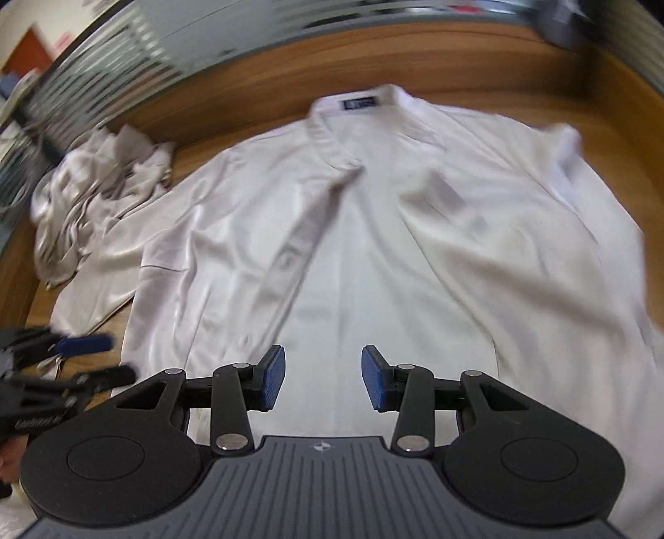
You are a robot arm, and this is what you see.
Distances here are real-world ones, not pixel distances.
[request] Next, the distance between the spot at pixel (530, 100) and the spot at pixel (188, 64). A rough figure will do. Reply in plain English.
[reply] ~562 millimetres
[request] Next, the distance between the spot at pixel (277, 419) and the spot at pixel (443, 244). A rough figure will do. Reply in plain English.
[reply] ~209 millimetres
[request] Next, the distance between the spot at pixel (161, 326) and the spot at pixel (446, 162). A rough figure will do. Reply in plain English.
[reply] ~377 millimetres
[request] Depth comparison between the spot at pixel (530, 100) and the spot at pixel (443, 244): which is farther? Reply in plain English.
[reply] The spot at pixel (530, 100) lies farther out.
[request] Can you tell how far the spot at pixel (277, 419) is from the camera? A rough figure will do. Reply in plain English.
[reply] Estimated at 242 millimetres.
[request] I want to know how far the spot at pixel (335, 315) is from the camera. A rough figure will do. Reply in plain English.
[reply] Its depth is about 273 millimetres.
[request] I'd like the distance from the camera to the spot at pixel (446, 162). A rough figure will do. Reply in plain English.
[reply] 311 millimetres, roughly.
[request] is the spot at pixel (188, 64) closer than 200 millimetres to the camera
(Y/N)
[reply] N
